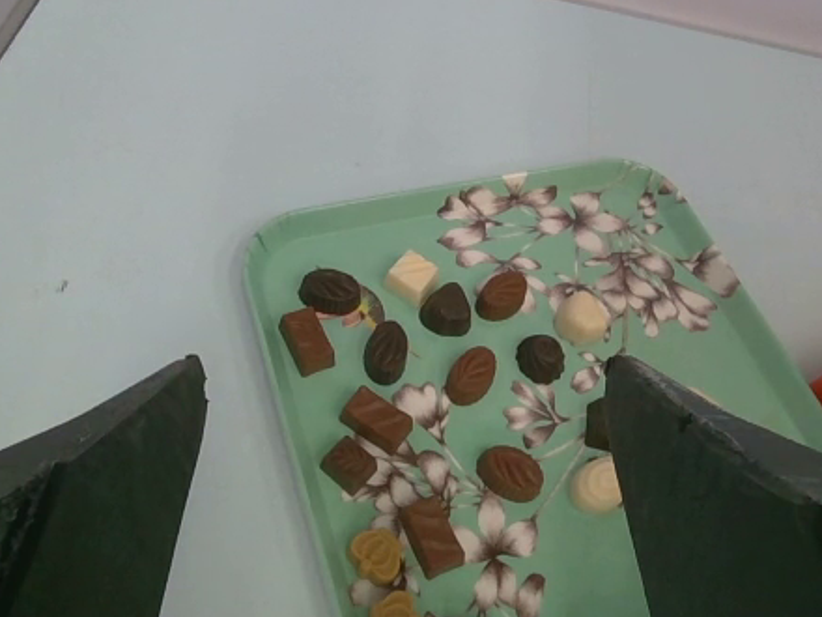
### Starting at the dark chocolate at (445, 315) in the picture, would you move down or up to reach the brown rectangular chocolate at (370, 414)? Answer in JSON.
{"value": "down"}

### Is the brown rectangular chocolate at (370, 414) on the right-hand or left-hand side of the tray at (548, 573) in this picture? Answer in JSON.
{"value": "left"}

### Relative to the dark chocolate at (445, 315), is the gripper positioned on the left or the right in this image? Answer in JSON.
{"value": "left"}

